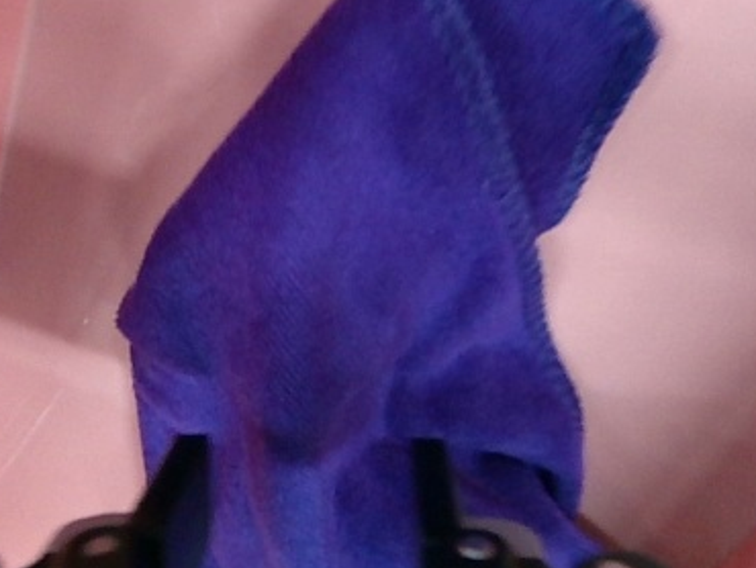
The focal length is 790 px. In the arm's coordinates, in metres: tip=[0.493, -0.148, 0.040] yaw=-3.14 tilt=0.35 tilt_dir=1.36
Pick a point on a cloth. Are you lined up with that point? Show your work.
Cloth: at (393, 379)
Spot straight below the gripper: (319, 455)
Offset right in the picture ≈ 0.015 m
Offset up in the picture ≈ 0.009 m
Picture right, in the arm's axes = (cos(yaw), sin(yaw)) = (cos(-3.14), sin(-3.14)) = (-1.000, -0.002)
Picture up, in the arm's axes = (-sin(yaw), cos(yaw)) = (0.002, -1.000)
Move = offset right × picture right + offset up × picture up = 0.015 × (-1.000, -0.002) + 0.009 × (0.002, -1.000) = (-0.015, -0.009) m
New position = tip + move = (0.493, -0.148) + (-0.015, -0.009) = (0.478, -0.157) m
Distance to move = √((-0.015)² + (-0.009)²) = 0.017 m
Lined up (within 0.02 m)? 0.017 < 0.02, so yes
